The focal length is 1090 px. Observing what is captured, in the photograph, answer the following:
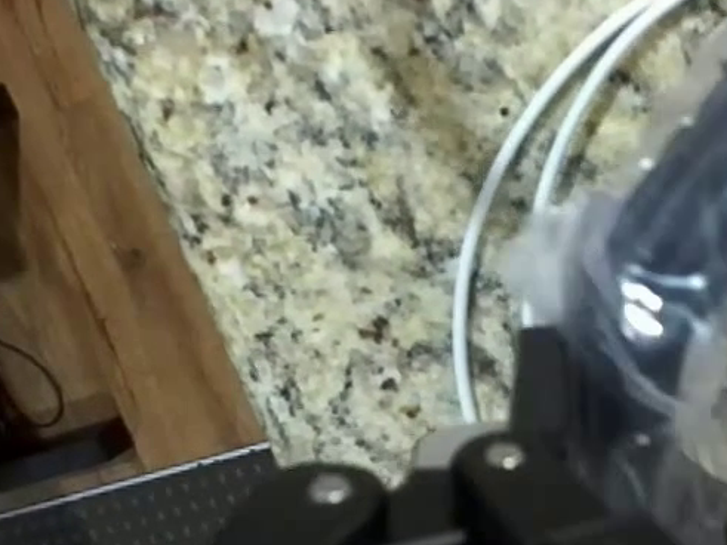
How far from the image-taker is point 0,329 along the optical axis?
1501 mm

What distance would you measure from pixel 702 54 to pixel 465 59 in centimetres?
5.1

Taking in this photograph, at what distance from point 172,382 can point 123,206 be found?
0.747 feet

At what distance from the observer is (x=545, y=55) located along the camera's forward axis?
0.22 meters

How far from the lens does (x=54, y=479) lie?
5.069 ft

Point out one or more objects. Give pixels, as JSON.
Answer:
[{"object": "white cable", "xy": [464, 341]}]

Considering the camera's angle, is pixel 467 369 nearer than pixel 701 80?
No

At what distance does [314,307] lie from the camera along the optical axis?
262 millimetres

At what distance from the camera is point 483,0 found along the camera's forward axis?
0.23 metres

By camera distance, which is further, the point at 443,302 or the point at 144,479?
the point at 144,479

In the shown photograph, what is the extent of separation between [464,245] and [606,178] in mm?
36

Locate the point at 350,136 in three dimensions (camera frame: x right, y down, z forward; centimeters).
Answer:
(-0.2, -3.0, 24.6)

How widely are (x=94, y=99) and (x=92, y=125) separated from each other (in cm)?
3.0

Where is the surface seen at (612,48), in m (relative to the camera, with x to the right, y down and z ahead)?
(0.051, -0.046, 0.218)

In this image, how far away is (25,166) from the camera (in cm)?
139.8

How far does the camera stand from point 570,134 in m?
0.23

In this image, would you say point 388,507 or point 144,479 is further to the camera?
point 144,479

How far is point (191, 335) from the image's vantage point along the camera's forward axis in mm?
1393
